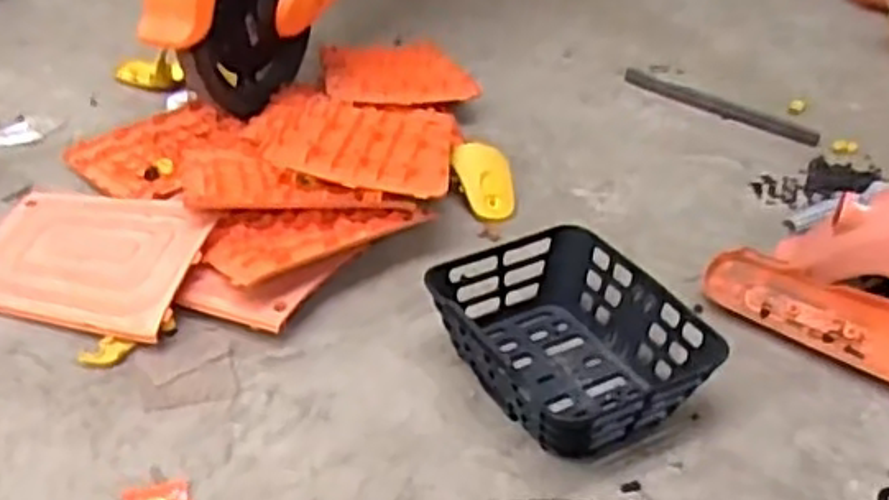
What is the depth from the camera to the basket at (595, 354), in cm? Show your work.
Edge pixels: (484, 249), (660, 424)
Physical size across the view ≈ 32.1 cm
Size in pixels = √((660 − 484)² + (424 − 249)²) = 248 px
Focal length ≈ 950 px
Distance from the camera = focal length × physical size ÷ size in pixels = 950 × 32.1 ÷ 248 = 123.0 cm
